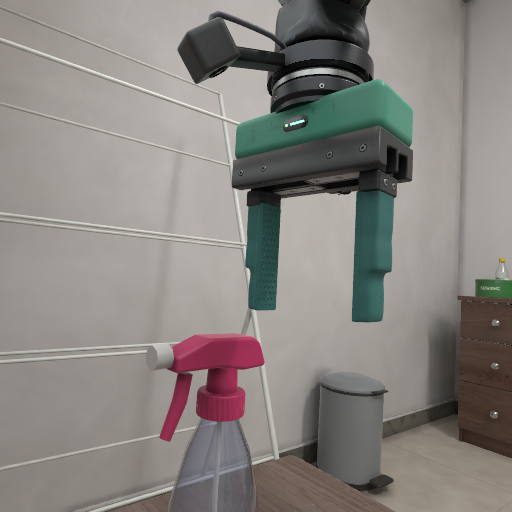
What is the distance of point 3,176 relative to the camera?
98.8 cm

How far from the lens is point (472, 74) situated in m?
2.494

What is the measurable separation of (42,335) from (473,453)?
188.6 centimetres

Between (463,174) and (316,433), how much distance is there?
1.830 meters

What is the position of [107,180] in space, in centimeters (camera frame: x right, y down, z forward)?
(-42.9, -21.8, 114.5)

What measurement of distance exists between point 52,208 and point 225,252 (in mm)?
563

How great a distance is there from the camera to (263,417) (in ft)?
4.903

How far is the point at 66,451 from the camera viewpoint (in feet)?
3.513

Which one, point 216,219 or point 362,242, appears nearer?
point 362,242

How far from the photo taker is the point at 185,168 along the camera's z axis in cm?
130.1

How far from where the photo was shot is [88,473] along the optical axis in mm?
1105

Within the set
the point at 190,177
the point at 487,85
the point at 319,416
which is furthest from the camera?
the point at 487,85

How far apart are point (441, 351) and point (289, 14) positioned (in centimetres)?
243.9

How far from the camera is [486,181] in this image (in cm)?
237.7

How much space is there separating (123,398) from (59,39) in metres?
1.018

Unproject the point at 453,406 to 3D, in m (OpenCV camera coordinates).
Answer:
(1.190, 0.907, 2.389)

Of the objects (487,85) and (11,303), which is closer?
(11,303)

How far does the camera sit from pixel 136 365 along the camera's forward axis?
1193 mm

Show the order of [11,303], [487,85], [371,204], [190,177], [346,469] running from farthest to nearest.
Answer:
[487,85]
[346,469]
[190,177]
[11,303]
[371,204]

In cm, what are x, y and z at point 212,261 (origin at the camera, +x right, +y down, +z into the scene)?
(-14.9, 1.9, 136.2)

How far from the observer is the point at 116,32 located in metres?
1.165

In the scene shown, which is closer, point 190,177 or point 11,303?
point 11,303

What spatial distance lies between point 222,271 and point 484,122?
2020 mm
